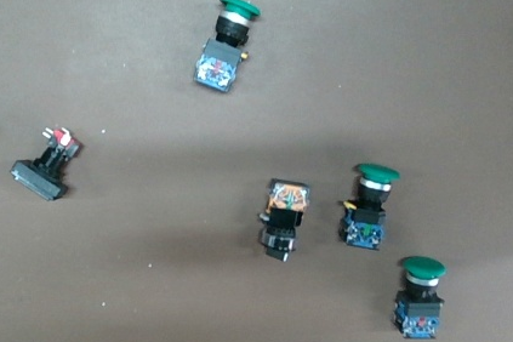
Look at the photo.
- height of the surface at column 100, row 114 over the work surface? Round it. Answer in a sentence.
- Its height is 0 cm.
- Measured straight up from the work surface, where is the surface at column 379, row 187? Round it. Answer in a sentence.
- It's 3 cm up.
